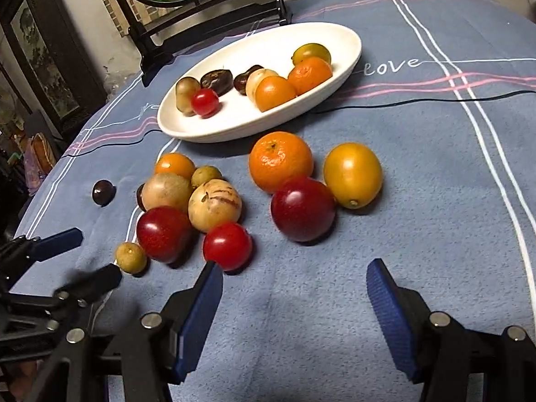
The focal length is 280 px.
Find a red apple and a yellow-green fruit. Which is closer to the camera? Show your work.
Red apple: at (304, 207), depth: about 15.2 cm
Yellow-green fruit: at (131, 258), depth: about 18.4 cm
Compare the depths: 15.2 < 18.4
Closer to the camera: red apple
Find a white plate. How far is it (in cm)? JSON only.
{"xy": [271, 49], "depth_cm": 37.0}
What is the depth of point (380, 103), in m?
0.23
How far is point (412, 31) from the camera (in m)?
0.30
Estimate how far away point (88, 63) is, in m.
1.19
